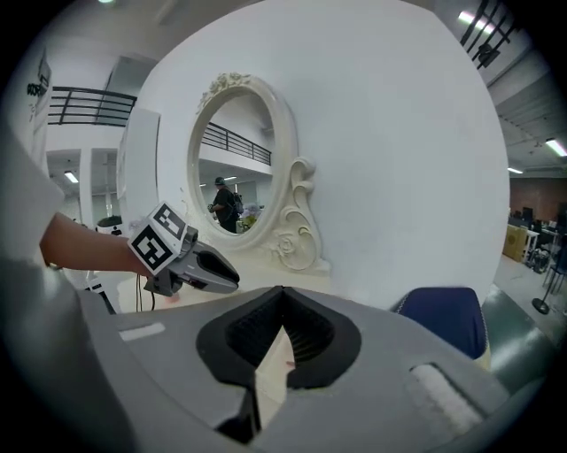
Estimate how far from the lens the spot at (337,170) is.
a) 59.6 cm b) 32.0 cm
b
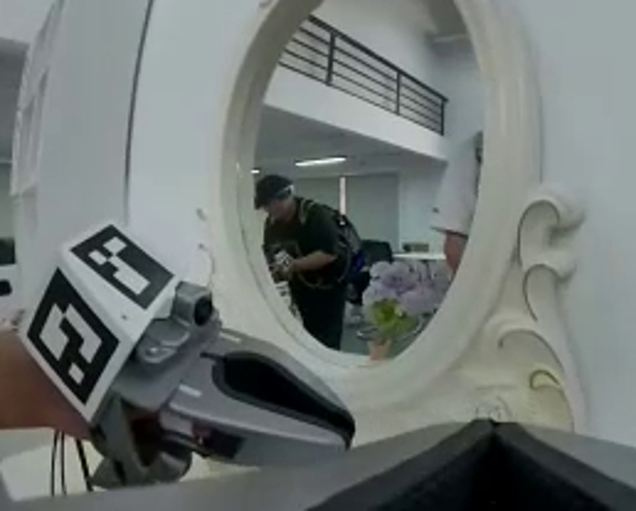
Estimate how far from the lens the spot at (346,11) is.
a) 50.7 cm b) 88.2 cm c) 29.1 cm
a
